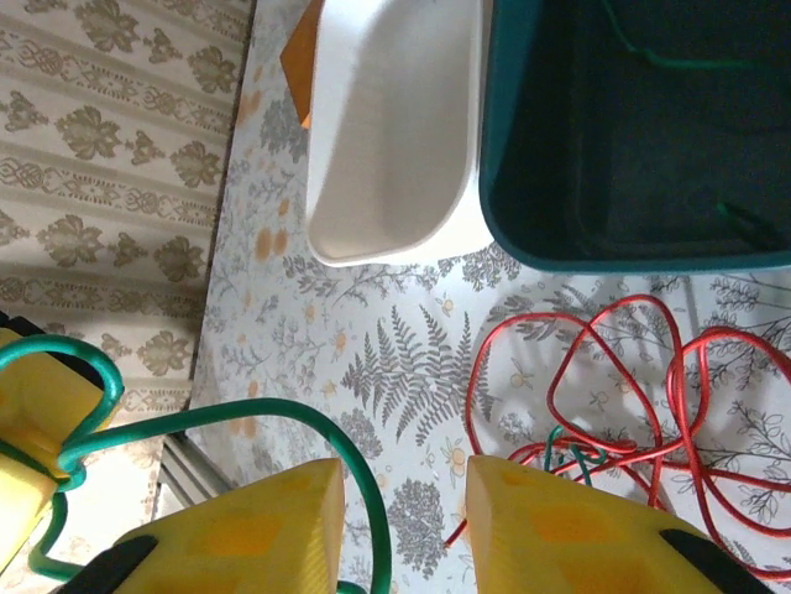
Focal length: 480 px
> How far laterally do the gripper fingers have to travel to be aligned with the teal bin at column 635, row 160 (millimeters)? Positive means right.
122
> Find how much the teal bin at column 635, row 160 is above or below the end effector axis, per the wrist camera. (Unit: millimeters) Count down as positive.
-31
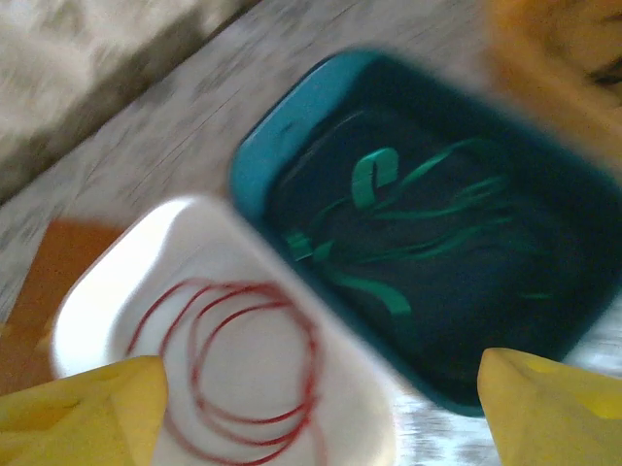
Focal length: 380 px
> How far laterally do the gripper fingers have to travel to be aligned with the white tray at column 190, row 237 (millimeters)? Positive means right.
-105
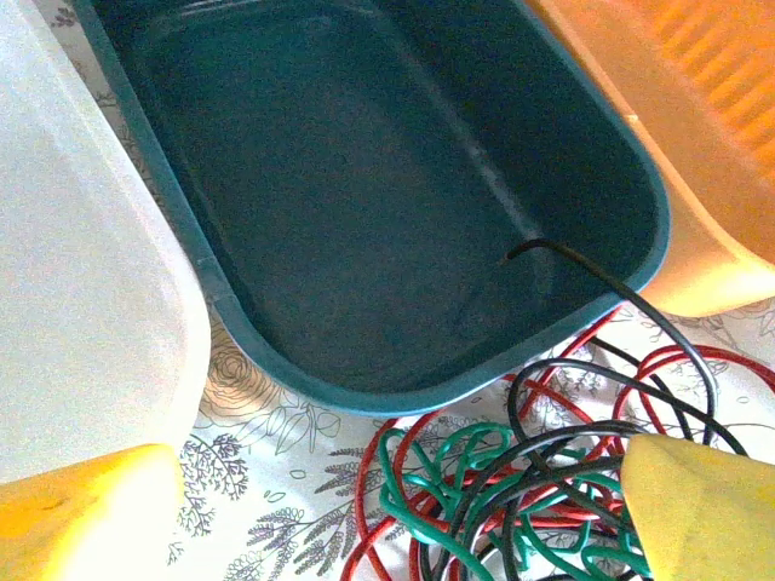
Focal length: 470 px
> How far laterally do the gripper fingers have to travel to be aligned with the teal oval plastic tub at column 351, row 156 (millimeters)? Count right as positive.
-22
